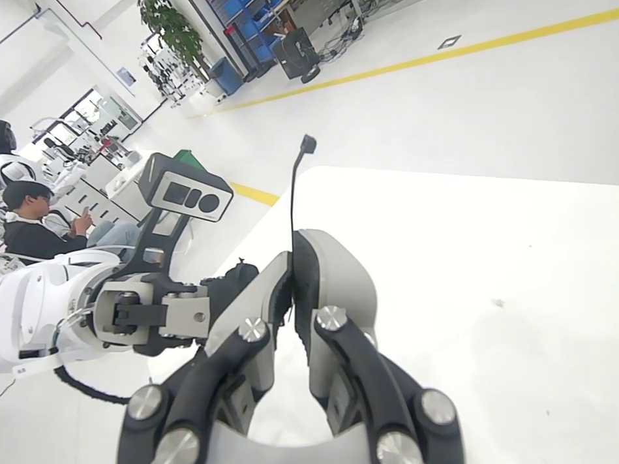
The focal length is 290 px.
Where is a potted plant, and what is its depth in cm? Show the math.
Location: (160, 15)
Endpoints: (165, 44), (188, 21)
Size in the image = √((188 - 165)² + (44 - 21)²) = 33 px
Actual size ≈ 47.0 cm
Distance = focal length · actual size / size in the image = 290 · 47.0 / 33 = 413.0 cm
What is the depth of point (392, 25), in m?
2.896
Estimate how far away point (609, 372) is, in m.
0.238
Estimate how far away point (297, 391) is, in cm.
37.7
